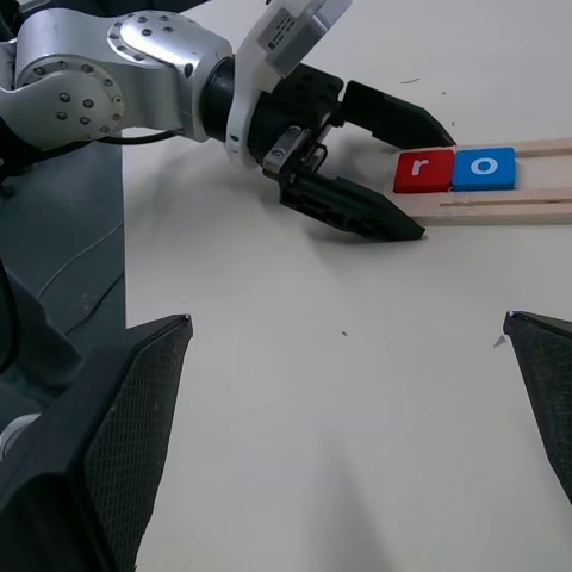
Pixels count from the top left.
> With the gripper opened to 0.06 metres, will the blue block fit between the fingers?
(A) No (B) Yes
B
> Distance of the blue block from the lens?
(A) 0.12 metres (B) 0.26 metres
B
